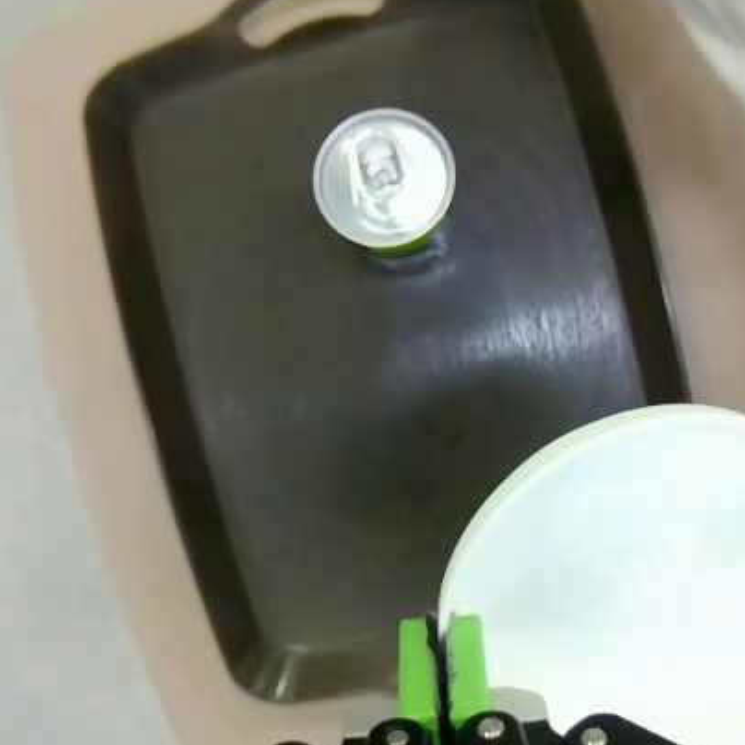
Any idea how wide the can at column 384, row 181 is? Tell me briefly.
It measures about 51 millimeters.

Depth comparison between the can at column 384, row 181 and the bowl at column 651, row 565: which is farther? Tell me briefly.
My answer is the can.

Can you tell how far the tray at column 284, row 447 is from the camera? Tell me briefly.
I'd say 362 millimeters.

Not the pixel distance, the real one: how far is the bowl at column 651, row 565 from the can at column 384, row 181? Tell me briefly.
It comes to 159 millimeters.

